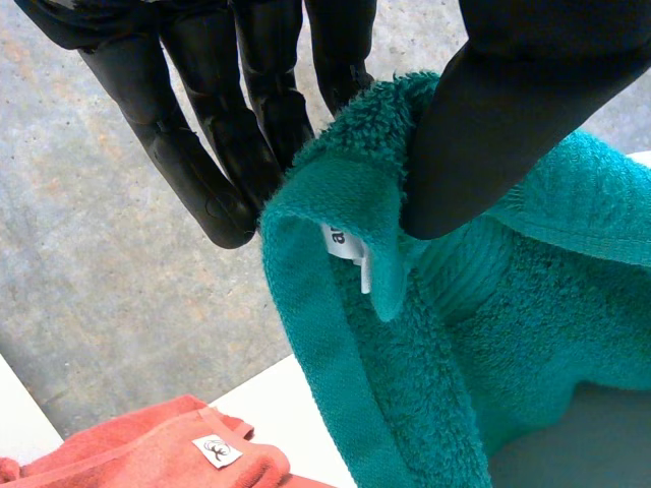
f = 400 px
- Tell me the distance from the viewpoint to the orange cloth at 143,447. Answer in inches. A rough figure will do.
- The camera is 16 in from the orange cloth at 143,447.
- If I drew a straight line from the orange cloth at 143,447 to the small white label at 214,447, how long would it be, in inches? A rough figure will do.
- I get 3 in.
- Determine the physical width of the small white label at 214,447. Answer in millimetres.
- roughly 25 mm
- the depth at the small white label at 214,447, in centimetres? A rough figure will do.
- The camera is 43 cm from the small white label at 214,447.
